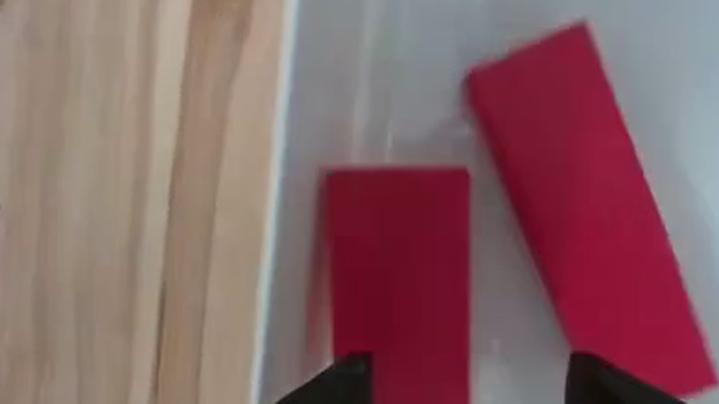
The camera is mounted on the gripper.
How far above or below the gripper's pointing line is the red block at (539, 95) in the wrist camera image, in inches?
up: 1.9
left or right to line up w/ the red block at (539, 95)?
right
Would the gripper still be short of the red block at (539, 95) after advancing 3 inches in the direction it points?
No
